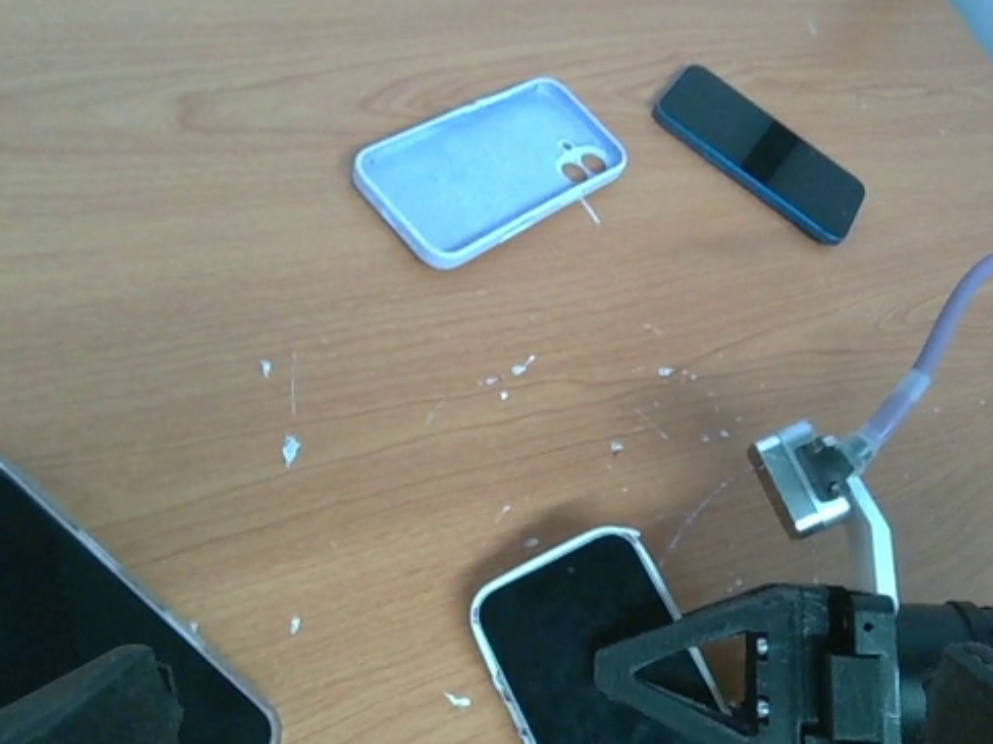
vertically in the picture, does the edge-on phone near column 7, row 600 go down or up to reach the phone case near column 459, row 182?
=> up
Across the image, toward the phone case near column 459, row 182, which way does the edge-on phone near column 7, row 600 need to go? Left or right?
=> right
Look at the edge-on phone near column 7, row 600. Is the phone case near column 459, row 182 closer to the camera than that, or farther?
=> farther
